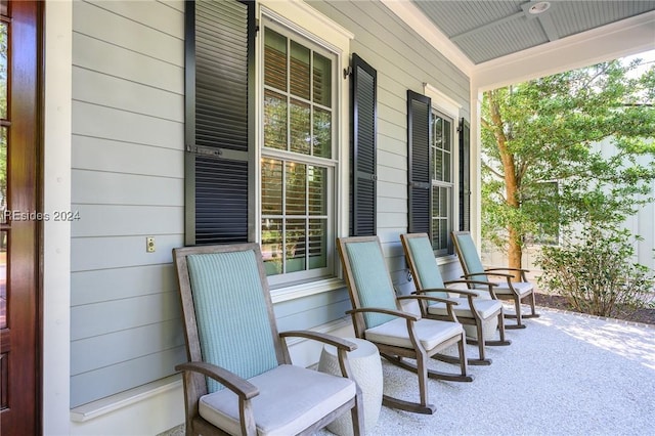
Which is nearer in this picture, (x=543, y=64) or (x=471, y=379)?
(x=471, y=379)

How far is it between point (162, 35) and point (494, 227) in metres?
6.75

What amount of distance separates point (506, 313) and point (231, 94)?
159 inches

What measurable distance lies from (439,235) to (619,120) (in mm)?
3464

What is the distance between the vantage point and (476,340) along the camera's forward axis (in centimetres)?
348

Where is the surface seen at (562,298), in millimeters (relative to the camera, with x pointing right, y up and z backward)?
(3998, -1367, -6062)

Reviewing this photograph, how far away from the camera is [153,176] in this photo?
1.87m

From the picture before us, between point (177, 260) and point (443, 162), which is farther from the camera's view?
point (443, 162)

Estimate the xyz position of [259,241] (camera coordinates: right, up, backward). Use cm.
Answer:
(-46, -16, -241)

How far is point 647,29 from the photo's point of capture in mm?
3965

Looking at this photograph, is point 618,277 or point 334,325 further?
point 618,277

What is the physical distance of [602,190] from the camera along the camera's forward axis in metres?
5.98

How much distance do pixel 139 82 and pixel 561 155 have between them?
21.4 feet

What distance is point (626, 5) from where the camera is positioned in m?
3.74

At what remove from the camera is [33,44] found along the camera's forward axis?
1.55 metres

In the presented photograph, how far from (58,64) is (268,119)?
122 cm

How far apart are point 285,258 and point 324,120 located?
120 centimetres

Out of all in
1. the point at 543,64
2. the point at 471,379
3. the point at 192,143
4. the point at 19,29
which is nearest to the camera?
the point at 19,29

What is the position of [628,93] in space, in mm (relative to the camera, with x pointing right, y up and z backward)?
(4918, 2029, -5812)

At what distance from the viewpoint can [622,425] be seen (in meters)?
2.14

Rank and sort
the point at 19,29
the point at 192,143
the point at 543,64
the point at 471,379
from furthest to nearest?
1. the point at 543,64
2. the point at 471,379
3. the point at 192,143
4. the point at 19,29

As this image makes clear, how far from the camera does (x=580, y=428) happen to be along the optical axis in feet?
6.88

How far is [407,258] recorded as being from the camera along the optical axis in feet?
11.6
